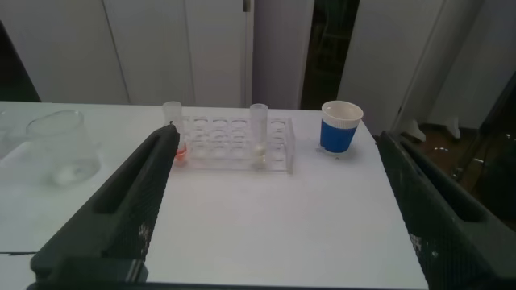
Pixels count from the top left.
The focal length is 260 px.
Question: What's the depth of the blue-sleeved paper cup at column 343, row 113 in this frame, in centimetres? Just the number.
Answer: 52.0

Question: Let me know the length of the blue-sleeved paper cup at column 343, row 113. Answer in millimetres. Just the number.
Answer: 104

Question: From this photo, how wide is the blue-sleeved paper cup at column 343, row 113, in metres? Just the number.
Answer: 0.062

